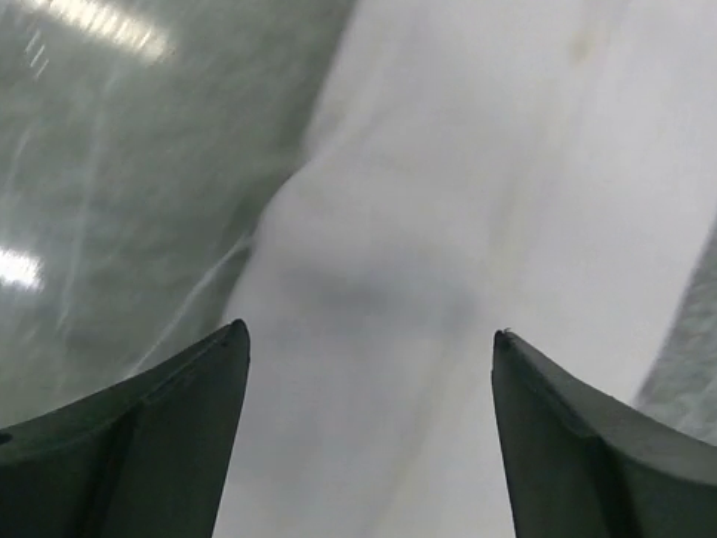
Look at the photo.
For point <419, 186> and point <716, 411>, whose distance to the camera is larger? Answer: Point <716, 411>
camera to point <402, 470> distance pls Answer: About 289 mm
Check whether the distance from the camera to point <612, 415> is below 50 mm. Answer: No
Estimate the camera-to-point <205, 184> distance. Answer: About 226 mm
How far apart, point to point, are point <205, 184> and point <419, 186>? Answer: About 91 mm
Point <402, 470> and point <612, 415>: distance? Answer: About 215 mm
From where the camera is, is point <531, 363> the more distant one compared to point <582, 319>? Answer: No
